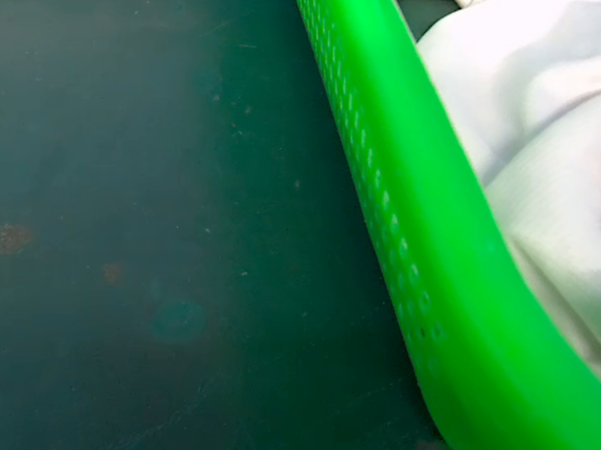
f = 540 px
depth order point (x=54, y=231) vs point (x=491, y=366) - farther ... Point (x=54, y=231).
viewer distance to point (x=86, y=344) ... 17.1 centimetres.
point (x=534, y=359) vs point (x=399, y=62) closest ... Point (x=534, y=359).
